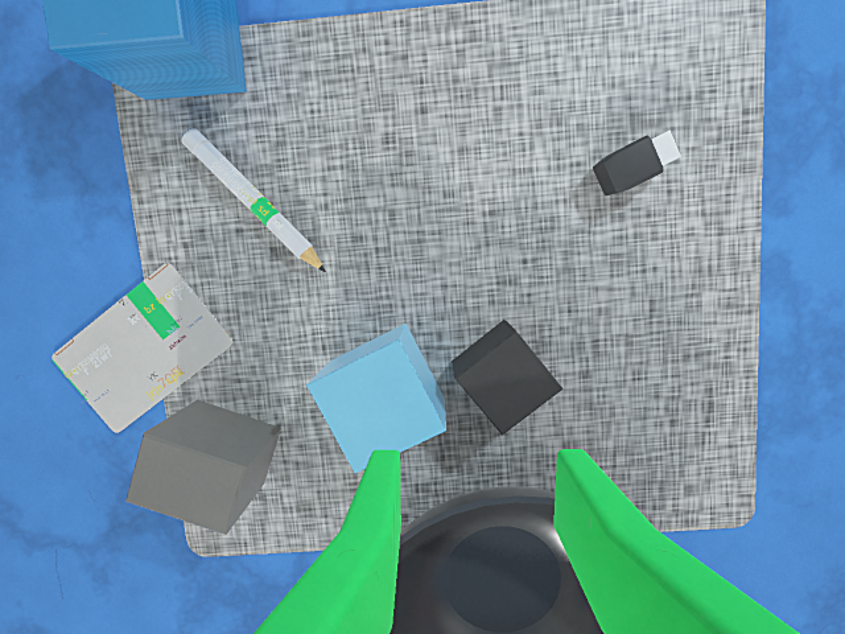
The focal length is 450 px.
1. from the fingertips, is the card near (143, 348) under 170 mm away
No.
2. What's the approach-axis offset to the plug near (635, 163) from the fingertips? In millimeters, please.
126 mm.
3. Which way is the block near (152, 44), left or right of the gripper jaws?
Left.
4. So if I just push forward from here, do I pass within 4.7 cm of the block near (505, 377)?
Yes.
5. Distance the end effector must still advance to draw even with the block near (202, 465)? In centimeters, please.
9.7 cm.
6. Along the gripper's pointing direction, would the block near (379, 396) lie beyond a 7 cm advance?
Yes.
